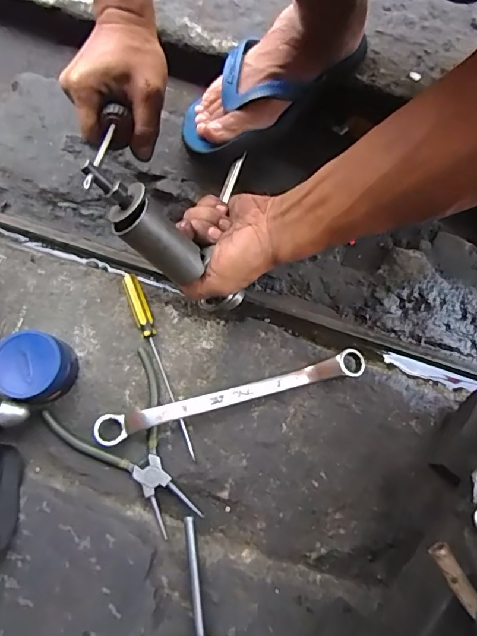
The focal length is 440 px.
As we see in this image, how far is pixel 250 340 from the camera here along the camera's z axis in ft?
1.444

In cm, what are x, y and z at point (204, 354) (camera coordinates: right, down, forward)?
(-3.4, 3.6, 43.8)

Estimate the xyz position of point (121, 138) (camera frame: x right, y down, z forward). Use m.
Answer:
(-0.103, -0.159, 0.397)

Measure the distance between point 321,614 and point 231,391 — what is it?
203 millimetres

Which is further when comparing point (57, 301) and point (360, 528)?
point (57, 301)

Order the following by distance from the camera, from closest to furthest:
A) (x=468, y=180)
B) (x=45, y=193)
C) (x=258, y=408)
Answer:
(x=468, y=180)
(x=258, y=408)
(x=45, y=193)

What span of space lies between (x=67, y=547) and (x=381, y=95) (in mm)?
583

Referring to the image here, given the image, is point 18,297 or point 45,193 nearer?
point 18,297

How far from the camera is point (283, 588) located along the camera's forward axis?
0.386 m

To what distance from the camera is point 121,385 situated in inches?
17.01

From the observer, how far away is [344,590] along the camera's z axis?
38.2 cm

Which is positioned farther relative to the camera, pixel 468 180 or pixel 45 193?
pixel 45 193

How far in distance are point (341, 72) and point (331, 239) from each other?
280 millimetres

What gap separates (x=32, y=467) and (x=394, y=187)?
0.394 m

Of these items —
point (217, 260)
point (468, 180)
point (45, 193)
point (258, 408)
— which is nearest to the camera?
point (468, 180)

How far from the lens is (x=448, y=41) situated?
1.810 ft

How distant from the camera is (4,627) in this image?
378 millimetres

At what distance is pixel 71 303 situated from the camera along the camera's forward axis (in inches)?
17.77

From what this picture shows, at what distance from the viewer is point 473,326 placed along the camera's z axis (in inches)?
17.80

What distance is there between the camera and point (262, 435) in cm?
42.0

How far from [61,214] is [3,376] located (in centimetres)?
20.1

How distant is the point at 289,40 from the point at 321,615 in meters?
0.541

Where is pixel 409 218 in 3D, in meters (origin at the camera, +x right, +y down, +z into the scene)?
(0.128, -0.074, 0.326)
